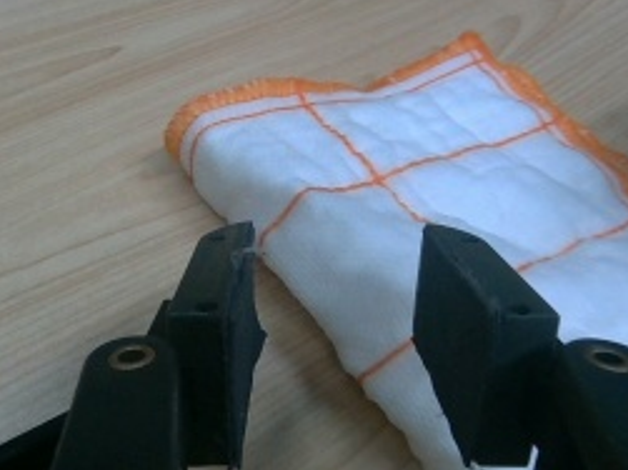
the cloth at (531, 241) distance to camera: 16.0 centimetres
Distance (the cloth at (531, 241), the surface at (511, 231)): 0.7 centimetres
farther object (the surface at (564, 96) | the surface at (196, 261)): the surface at (564, 96)
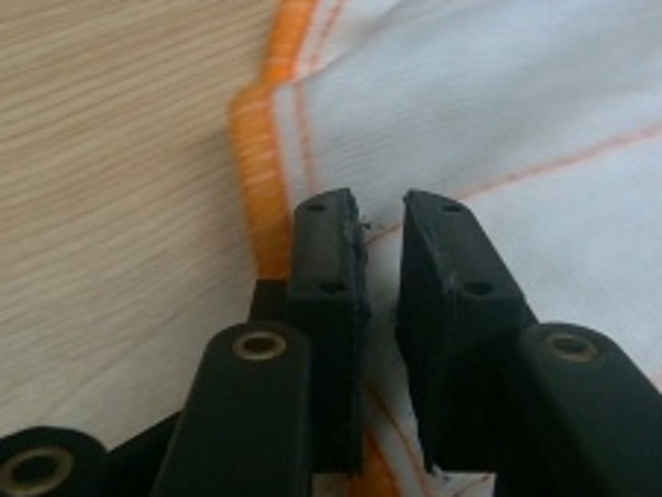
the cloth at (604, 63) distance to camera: 13.4 centimetres
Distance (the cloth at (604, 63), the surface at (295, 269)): 9.2 centimetres
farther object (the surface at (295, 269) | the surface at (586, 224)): the surface at (586, 224)
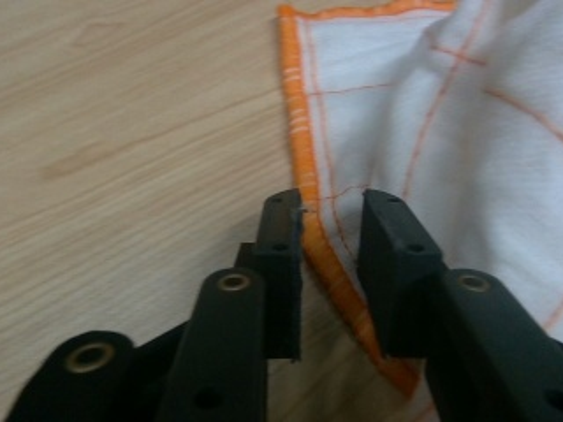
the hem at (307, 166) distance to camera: 12.6 centimetres
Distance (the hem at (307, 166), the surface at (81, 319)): 8.0 centimetres
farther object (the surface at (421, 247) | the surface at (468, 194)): the surface at (468, 194)
